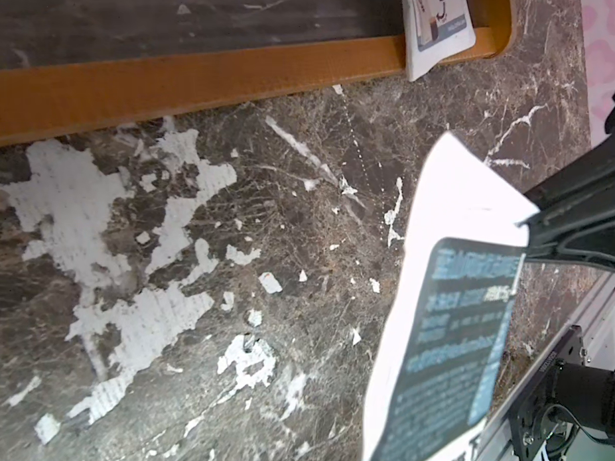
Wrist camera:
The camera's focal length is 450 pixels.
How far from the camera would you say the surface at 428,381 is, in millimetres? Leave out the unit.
92
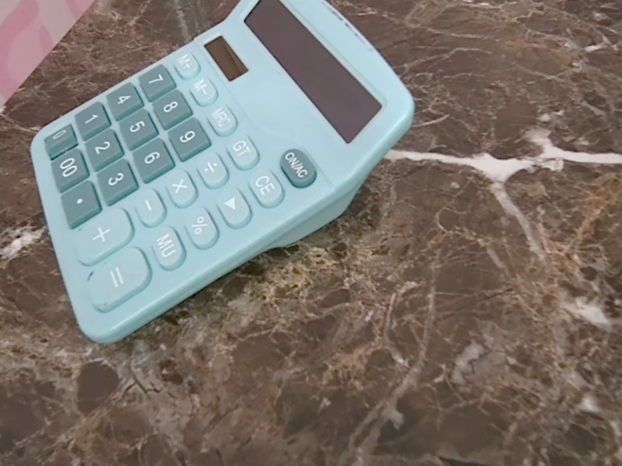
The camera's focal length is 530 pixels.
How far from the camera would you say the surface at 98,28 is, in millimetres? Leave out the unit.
326
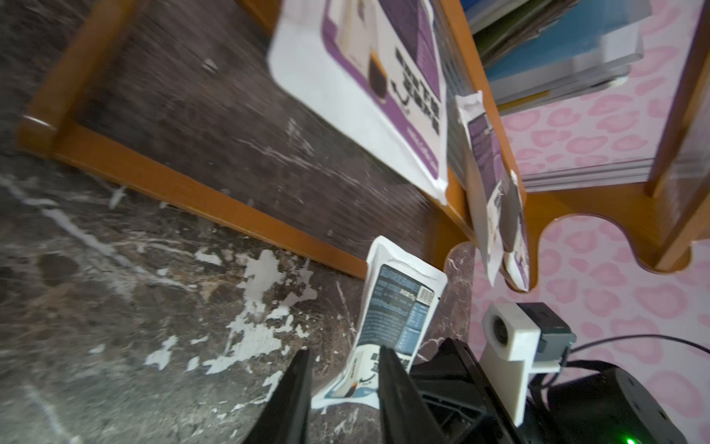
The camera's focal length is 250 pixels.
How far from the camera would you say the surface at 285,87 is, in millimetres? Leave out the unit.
59
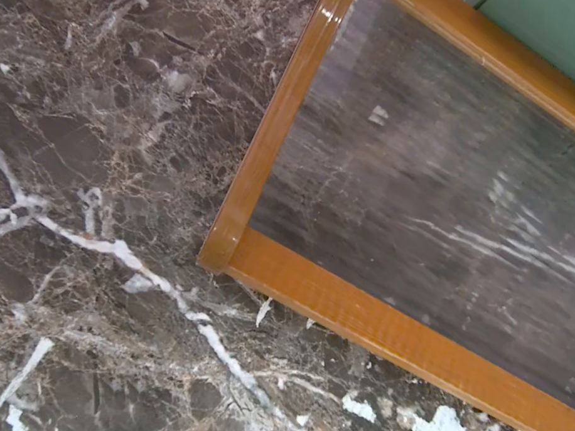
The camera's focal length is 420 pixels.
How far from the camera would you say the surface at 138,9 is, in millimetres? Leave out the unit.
219
